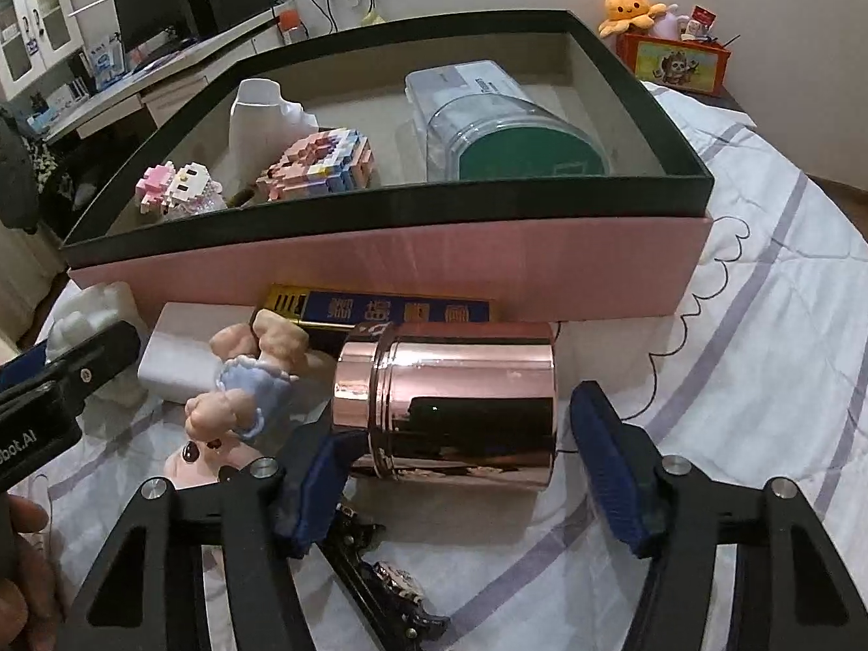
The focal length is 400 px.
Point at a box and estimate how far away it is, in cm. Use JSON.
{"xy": [686, 66], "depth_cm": 89.4}
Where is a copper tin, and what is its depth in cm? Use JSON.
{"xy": [458, 404], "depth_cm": 8.9}
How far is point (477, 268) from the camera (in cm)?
12.0
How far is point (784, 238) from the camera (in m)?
0.151
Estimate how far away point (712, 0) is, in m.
0.858
